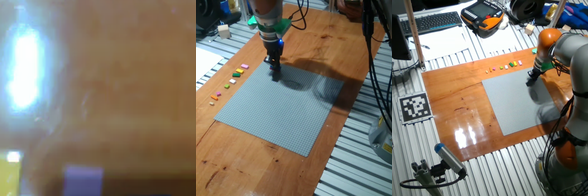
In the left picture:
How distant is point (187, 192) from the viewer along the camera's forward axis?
25.6cm

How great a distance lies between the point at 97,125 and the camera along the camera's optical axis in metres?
0.25

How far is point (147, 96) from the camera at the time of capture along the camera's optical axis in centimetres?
25.5

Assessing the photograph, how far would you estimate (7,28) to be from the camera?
24.9 centimetres

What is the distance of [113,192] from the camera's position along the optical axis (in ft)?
0.83

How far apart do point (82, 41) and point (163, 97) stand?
4.4 cm

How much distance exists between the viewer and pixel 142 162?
0.25 meters

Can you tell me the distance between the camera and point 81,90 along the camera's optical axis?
0.825 ft

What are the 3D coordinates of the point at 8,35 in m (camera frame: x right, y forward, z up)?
(-0.039, 0.249, 0.027)

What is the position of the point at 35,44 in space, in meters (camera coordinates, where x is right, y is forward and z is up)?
(-0.027, 0.250, 0.023)

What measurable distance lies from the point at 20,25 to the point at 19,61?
15mm

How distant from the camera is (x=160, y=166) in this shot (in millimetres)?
255

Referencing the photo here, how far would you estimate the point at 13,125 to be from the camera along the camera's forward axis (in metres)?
0.25

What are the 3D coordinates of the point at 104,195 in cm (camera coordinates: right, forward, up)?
(0.3, 25.1, -4.3)

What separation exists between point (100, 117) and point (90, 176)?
2.7 centimetres
